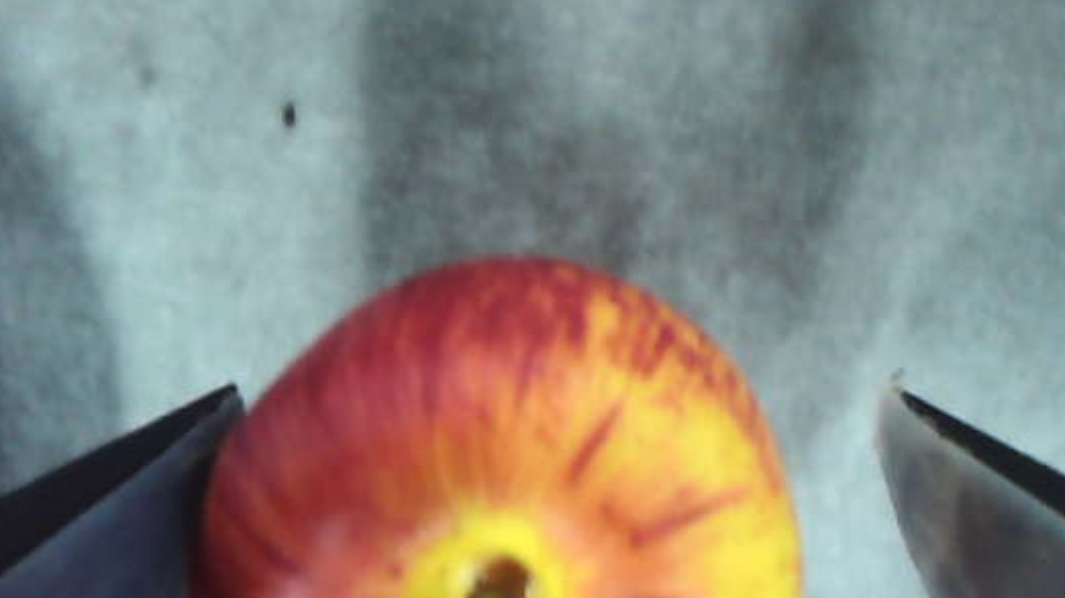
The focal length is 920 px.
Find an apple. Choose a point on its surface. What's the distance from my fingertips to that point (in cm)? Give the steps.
Where the fingertips would meet: pixel (572, 411), depth ≈ 13.4 cm
Apple: pixel (513, 466), depth ≈ 9.4 cm
Ahead = object depth − fingertip depth = 9.4 − 13.4 = -4.0 cm
Right of the fingertips ≈ -0.6 cm
Down from the fingertips ≈ -0.2 cm
Straight-line distance = √(ahead² + right² + down²) = √((-4.0)² + (-0.6)² + (-0.2)²) = 4.0 cm
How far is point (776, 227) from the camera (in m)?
0.151
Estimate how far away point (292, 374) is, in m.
0.105
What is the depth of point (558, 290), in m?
0.108
